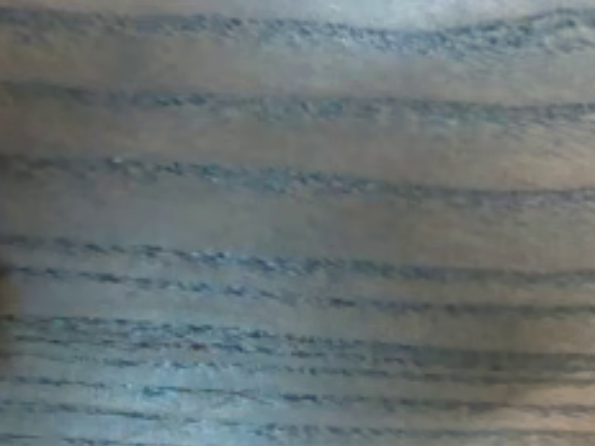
Operator: Checking: how far is the spot at pixel (75,241) from my camera right now, in cm?
Robot: about 10.9cm
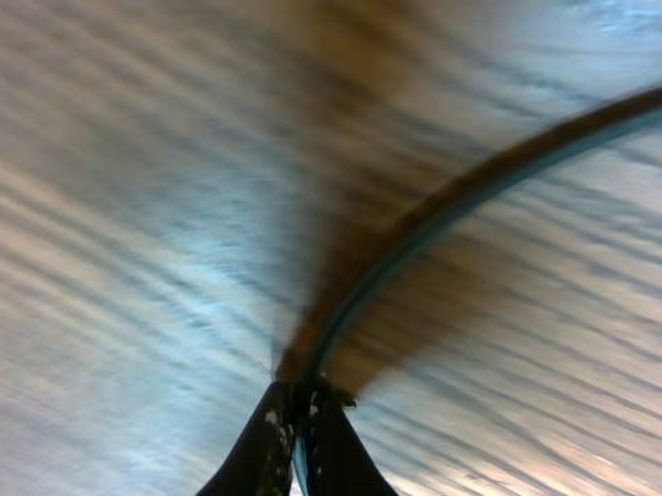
Operator: Checking: how far is the spot at pixel (58,369) from my camera right now, in cm?
Robot: about 10.3cm
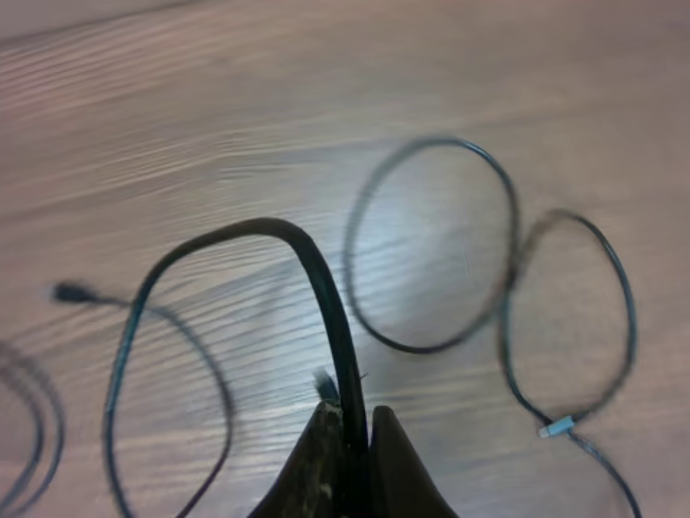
Operator: Checking: how far is the spot at pixel (380,377) from my camera right now, in cm?
Robot: about 38.7cm
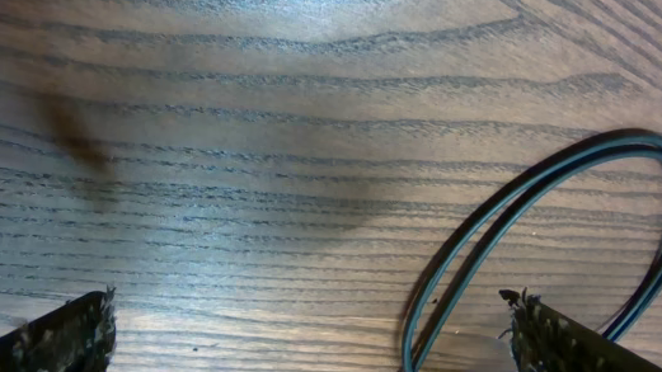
Operator: Checking: how far is the spot at pixel (286,335) from my camera right now, in cm?
Robot: about 15.8cm
